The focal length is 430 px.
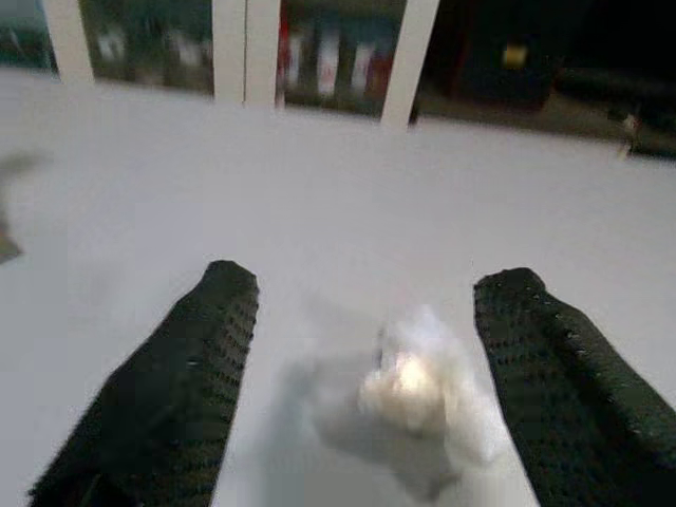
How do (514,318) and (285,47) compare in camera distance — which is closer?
(514,318)

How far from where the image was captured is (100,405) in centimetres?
6.0

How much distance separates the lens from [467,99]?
34.83 inches

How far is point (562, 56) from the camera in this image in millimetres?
849

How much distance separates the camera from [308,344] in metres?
0.211

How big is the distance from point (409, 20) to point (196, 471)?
34.63 inches

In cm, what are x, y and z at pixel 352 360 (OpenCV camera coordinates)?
(0.6, 5.3, 20.6)

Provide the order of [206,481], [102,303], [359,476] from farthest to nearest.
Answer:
[102,303]
[359,476]
[206,481]

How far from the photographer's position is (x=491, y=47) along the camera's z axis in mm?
830

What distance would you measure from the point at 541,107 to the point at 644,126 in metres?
0.236

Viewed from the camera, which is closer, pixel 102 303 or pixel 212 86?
pixel 102 303

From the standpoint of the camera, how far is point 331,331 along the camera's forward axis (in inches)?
8.64

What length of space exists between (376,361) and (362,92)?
2.566 feet

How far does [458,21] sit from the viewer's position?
82.8cm

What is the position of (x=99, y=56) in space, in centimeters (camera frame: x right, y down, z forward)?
(-47.3, -38.1, 84.2)

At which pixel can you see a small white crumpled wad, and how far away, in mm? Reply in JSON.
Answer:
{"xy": [418, 391], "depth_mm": 174}

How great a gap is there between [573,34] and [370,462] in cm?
94.3

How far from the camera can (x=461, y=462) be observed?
0.563ft
